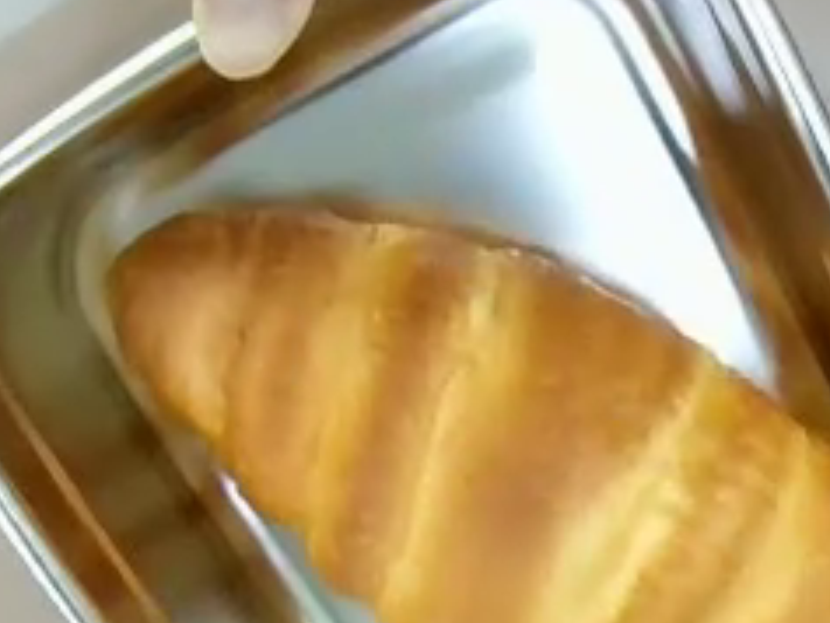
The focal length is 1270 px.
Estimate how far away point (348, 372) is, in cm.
18.3
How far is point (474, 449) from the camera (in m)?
0.183
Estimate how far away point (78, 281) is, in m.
0.206
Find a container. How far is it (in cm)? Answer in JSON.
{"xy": [548, 64], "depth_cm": 20.4}
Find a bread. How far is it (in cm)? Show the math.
Location: (558, 502)
Edge pixels: (381, 621), (617, 295)
Size in the image = sqrt((617 - 381)**2 + (621 - 295)**2) = 402 px
True size ~ 6.2 cm
Depth = focal length * true size / size in the image = 1270 * 6.2 / 402 = 19.6 cm
